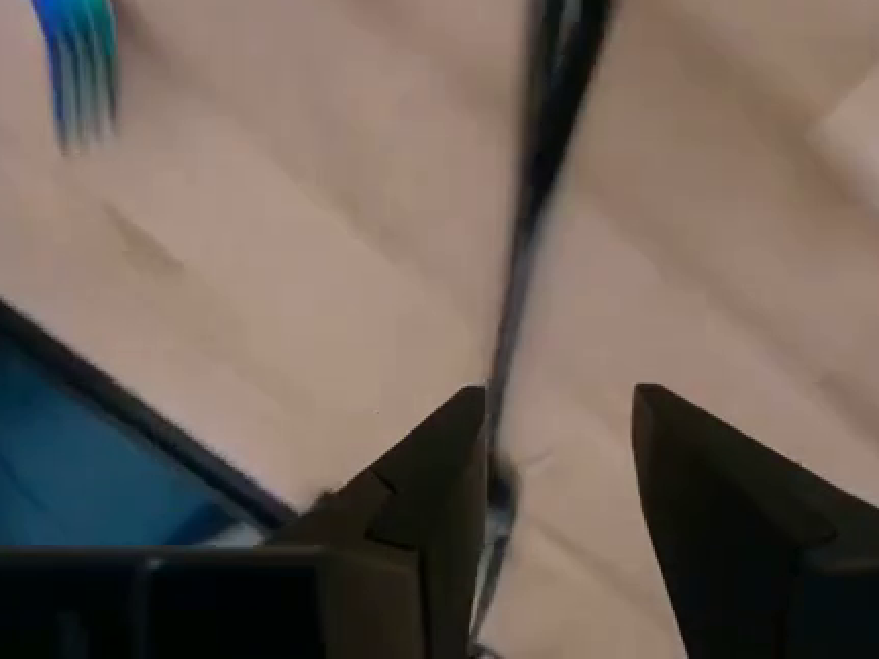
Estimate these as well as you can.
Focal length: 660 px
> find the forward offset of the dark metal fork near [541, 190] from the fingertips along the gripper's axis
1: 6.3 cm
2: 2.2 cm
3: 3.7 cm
1
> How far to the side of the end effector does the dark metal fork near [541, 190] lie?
left 0.2 cm
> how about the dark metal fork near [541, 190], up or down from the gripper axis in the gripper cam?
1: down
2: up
2
